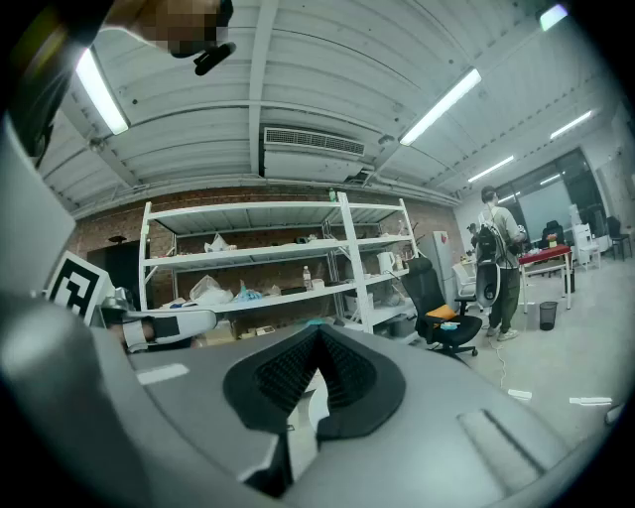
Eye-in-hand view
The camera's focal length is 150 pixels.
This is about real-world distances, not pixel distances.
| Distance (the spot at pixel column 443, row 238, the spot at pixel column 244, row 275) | 306.6 cm. |
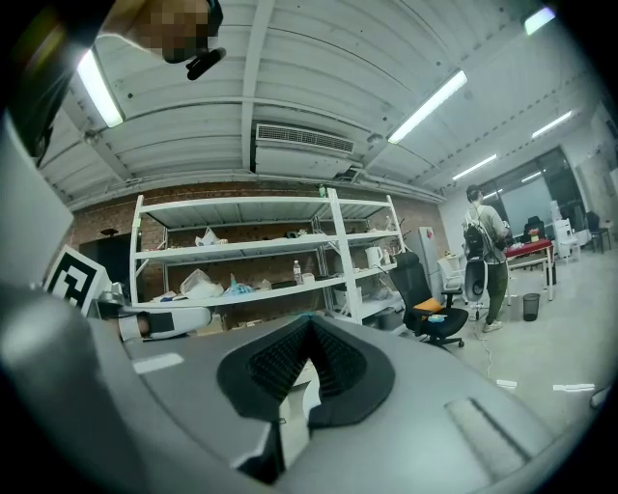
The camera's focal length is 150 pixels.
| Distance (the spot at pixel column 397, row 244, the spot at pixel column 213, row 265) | 292.1 cm. |
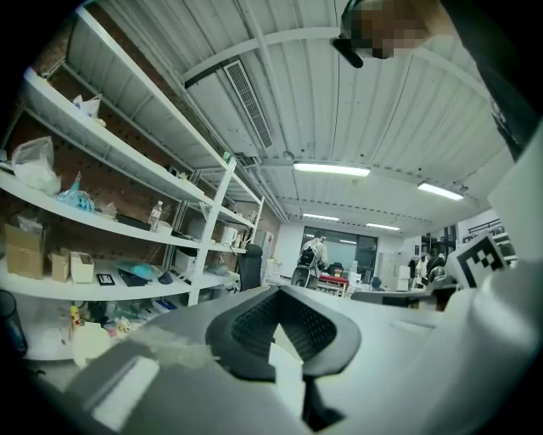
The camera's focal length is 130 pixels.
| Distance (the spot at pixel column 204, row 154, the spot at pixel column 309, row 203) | 323.6 cm. |
